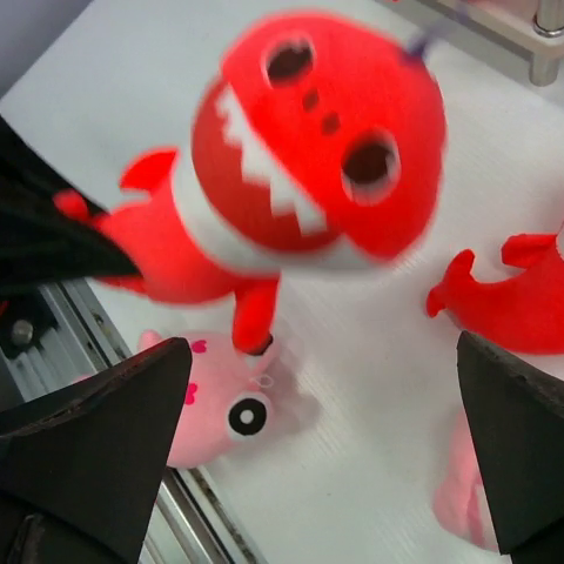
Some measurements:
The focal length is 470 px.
<question>Along the gripper's pointing direction, would the metal leg at (554,20) lie beyond a 100 millimetres advance? Reply YES or NO.</question>
<answer>YES</answer>
<question>Is the white toothy grin at (261,169) positioned less than 50 millimetres from the arm's fingertips? Reply YES or NO.</question>
<answer>NO</answer>
<question>Fingertips: closer than 110 millimetres to the pink toy at (460,505)? Reply YES or NO.</question>
<answer>NO</answer>
<question>Looking at the image, how far left or right of the fingertips is the metal leg at (554,20)? Give it in mm.</question>
<answer>167 millimetres right</answer>
